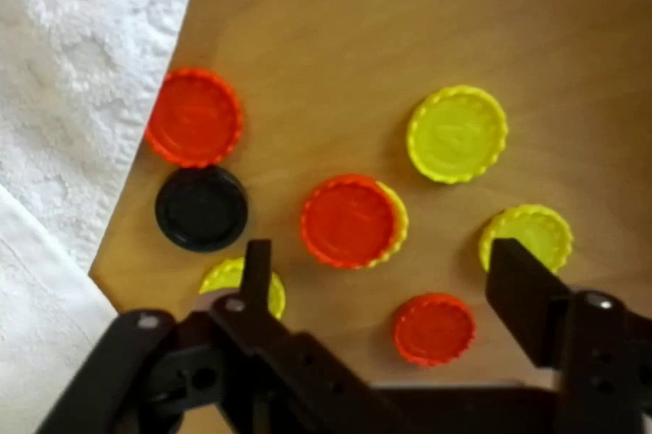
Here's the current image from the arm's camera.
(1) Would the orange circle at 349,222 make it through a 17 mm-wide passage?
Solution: No
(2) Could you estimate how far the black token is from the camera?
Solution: Around 181 mm
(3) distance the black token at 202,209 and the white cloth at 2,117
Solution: Around 68 mm
